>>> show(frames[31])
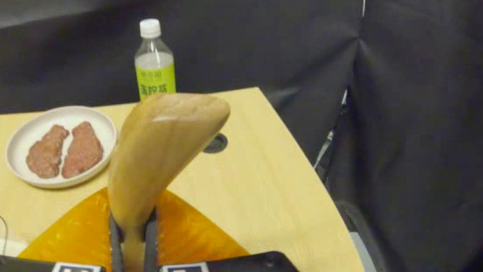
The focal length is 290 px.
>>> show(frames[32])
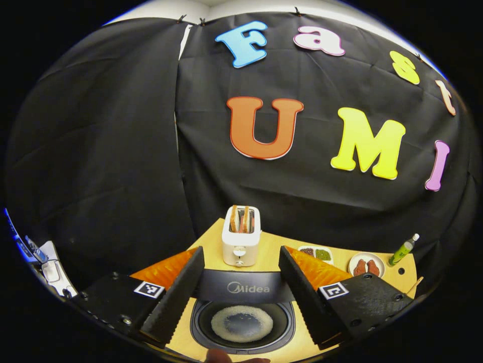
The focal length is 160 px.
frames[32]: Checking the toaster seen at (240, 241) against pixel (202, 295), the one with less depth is pixel (202, 295).
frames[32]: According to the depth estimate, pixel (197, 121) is 67.1 cm from the camera.
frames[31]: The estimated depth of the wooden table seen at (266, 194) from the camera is 38.8 cm.
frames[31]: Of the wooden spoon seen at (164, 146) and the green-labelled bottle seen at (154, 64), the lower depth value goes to the wooden spoon.
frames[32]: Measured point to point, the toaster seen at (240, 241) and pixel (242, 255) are 5.4 cm apart.
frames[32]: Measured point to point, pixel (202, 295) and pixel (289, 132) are 61.2 cm apart.
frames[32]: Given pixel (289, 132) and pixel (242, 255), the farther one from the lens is pixel (289, 132).
